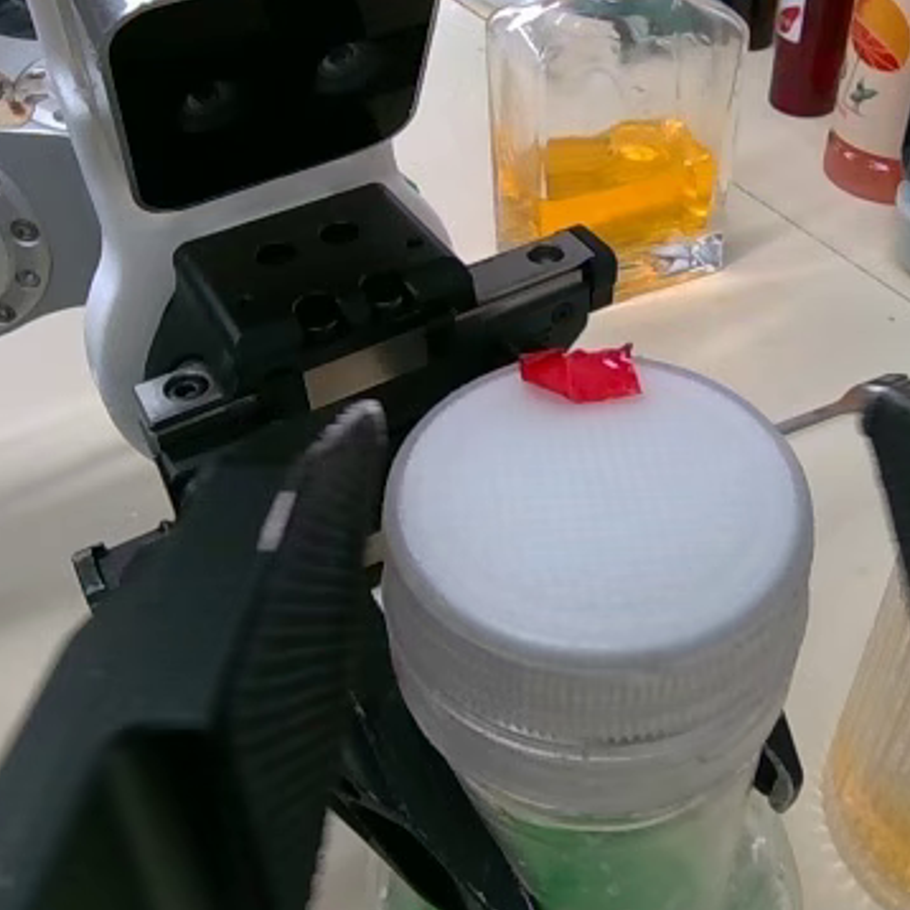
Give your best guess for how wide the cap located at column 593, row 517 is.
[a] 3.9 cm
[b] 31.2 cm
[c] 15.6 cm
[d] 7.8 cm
[a]

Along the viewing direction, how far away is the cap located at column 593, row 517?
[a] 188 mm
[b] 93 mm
[b]

